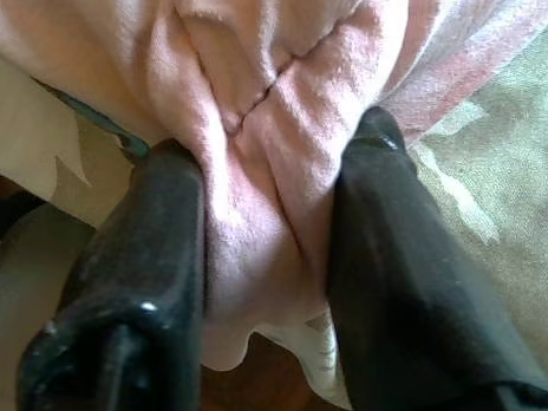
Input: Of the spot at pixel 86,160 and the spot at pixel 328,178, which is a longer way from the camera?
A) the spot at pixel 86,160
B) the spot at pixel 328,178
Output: A) the spot at pixel 86,160
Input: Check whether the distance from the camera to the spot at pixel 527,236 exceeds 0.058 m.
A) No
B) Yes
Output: B) Yes
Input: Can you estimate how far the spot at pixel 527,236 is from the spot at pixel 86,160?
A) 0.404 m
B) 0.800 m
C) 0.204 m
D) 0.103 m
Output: D) 0.103 m
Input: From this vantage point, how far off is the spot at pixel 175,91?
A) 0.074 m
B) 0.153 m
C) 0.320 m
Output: A) 0.074 m
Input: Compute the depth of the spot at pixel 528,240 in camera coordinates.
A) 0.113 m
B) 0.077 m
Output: A) 0.113 m
